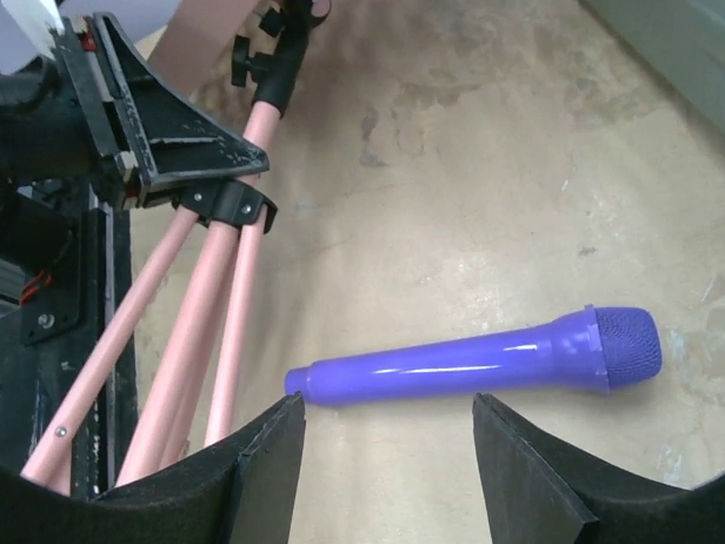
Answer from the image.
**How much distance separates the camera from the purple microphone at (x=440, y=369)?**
Roughly 30.7 cm.

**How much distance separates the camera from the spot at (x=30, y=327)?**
Roughly 49.9 cm.

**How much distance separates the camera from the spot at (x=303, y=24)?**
Roughly 38.7 cm.

